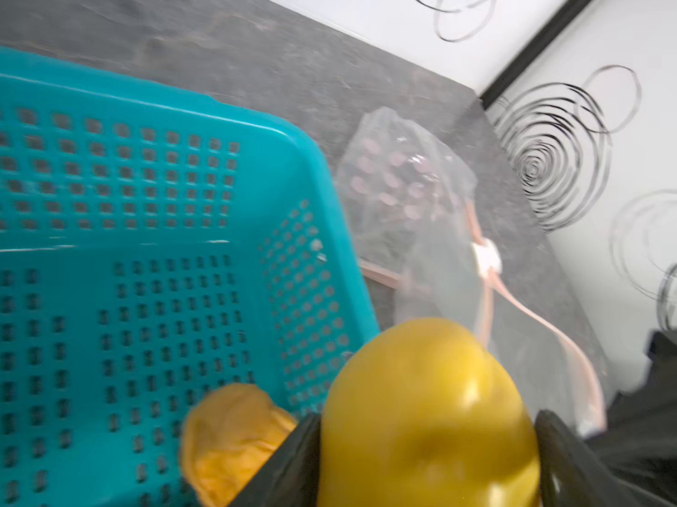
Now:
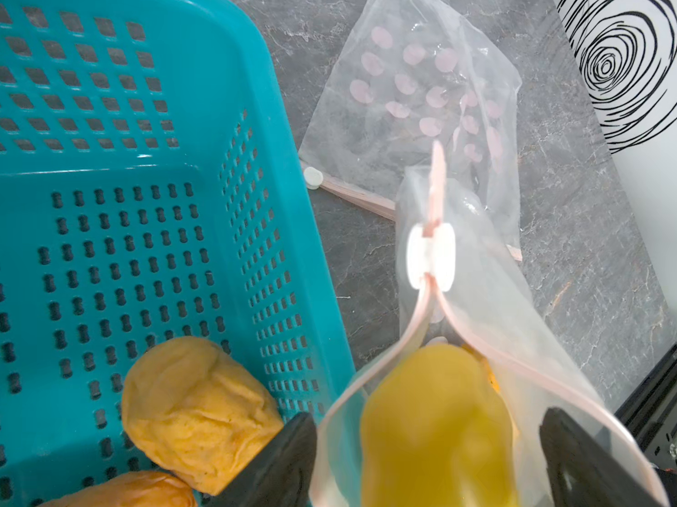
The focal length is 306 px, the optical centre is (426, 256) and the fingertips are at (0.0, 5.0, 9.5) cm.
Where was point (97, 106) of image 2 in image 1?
[181, 195]
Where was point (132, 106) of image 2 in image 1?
[205, 195]
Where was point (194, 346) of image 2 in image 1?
[251, 388]
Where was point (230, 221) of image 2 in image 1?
[268, 286]
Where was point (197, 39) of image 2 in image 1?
[275, 152]
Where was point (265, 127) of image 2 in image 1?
[326, 211]
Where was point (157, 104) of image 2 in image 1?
[225, 194]
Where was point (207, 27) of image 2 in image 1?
[285, 146]
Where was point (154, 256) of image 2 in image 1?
[197, 317]
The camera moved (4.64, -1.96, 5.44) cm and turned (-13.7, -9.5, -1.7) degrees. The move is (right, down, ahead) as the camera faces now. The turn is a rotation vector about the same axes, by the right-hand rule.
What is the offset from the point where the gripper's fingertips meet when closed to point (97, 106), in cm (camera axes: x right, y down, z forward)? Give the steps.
In image 1: (181, 195)
Lens distortion: small
With the camera's turn undone = (181, 195) rotated by (13.7, 9.5, 1.7) degrees = (243, 119)
Disparity in x = 243 - 97 = 146 px
Pixels from centre = 243 - 426 = -183 px
Depth = (focal length × move right - pixels from centre × move ahead) / disparity = (306 × 4.64 - (-183) × 5.44) / 146 = (1419.84 - (-995.52)) / 146 = 2415.36 / 146 = 16.5 cm
Right of the camera ≈ -17.8 cm
Down from the camera ≈ -7.6 cm
From the fingertips = (right, down, depth) - fingertips = (-17.8, -7.6, 16.5) - (0.0, 5.0, 9.5) = (-17.8, -12.6, 7.0) cm
Between the fingers? no
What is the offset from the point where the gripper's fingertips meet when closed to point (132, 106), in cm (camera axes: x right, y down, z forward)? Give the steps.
In image 1: (205, 195)
Lens distortion: small
With the camera's turn undone = (205, 195) rotated by (13.7, 9.5, 1.7) degrees = (264, 118)
Disparity in x = 264 - 132 = 132 px
Pixels from centre = 264 - 426 = -162 px
Depth = (focal length × move right - pixels from centre × move ahead) / disparity = (306 × 4.64 - (-162) × 5.44) / 132 = (1419.84 - (-881.28)) / 132 = 2301.12 / 132 = 17.4 cm
Right of the camera ≈ -16.8 cm
Down from the camera ≈ -8.0 cm
From the fingertips = (right, down, depth) - fingertips = (-16.8, -8.0, 17.4) - (0.0, 5.0, 9.5) = (-16.8, -13.0, 7.9) cm
Between the fingers? no
